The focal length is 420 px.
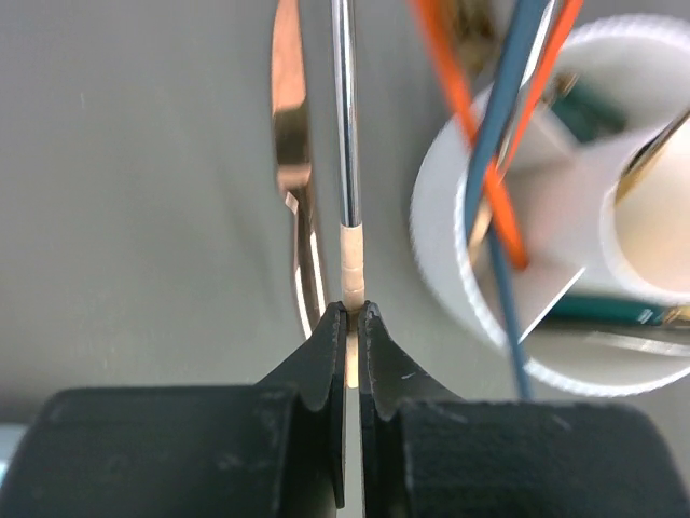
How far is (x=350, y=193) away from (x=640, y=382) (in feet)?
0.507

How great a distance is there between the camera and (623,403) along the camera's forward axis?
28.4 centimetres

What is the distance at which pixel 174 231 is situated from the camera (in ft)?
0.777

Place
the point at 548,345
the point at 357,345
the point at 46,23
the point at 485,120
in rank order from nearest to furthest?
the point at 357,345 < the point at 485,120 < the point at 548,345 < the point at 46,23

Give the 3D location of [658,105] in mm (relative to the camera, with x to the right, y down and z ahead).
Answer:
(139, -70, 189)

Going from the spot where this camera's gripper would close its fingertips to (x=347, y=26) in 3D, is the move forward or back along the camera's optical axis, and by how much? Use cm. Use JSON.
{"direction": "back", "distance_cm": 4.9}

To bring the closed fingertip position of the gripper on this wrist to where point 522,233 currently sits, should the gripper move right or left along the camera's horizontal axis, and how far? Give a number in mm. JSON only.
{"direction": "right", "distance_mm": 76}

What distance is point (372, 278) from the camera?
0.833 ft

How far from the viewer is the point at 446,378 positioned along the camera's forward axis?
10.45 inches

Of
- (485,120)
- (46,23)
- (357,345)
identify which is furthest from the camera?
(46,23)

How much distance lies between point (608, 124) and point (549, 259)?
0.259 feet

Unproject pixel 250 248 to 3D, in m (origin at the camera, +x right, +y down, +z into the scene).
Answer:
(-0.058, -0.006, 0.243)

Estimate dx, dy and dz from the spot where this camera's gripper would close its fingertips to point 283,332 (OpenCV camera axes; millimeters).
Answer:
(-41, 24, 100)

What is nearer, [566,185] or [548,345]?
[566,185]

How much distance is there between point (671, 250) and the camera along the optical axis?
16.8cm

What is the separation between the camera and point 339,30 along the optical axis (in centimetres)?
10.0

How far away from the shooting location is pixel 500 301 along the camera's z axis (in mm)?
173

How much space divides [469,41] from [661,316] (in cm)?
18.1

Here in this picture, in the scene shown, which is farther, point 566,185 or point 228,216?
point 228,216

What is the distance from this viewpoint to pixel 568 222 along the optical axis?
160 mm

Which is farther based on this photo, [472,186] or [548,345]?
[548,345]

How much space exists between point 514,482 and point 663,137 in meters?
0.158

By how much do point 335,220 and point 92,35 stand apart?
0.537 ft

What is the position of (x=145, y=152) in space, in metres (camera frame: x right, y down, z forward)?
(-0.114, -0.059, 0.231)

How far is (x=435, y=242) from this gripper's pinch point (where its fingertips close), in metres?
0.062

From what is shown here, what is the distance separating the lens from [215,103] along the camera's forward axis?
23.3 centimetres
